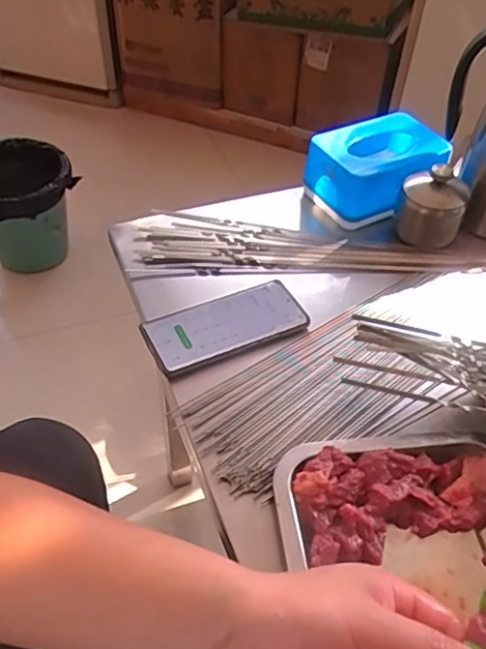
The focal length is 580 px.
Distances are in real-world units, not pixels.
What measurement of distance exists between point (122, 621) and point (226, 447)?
7.89 inches

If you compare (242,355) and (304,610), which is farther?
(242,355)

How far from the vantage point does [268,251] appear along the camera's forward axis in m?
0.704

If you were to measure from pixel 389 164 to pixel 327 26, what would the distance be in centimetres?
113.5

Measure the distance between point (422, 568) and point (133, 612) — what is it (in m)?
0.234

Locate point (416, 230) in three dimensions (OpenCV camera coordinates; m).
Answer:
(0.213, -0.112, 0.715)

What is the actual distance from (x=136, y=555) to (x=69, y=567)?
0.133 feet

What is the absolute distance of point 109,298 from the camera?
1.472 metres

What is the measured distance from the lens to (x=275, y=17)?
5.708 feet

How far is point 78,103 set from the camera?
2.190 m

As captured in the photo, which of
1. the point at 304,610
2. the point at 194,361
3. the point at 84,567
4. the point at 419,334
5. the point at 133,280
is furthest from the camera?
the point at 133,280

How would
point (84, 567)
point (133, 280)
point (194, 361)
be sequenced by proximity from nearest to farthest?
point (84, 567) → point (194, 361) → point (133, 280)

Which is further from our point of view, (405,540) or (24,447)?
(24,447)

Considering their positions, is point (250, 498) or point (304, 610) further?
point (250, 498)

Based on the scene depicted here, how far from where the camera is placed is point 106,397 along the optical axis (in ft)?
4.227

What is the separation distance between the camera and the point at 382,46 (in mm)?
1702

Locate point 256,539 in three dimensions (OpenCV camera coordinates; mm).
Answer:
(12, 182, 472)

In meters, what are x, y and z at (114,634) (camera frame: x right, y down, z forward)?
(-0.077, 0.186, 0.329)

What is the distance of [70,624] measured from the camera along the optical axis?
33.8 cm

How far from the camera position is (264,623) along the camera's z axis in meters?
0.304

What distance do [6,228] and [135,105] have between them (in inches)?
34.63

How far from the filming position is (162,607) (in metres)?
0.322

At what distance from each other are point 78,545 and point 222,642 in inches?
4.08
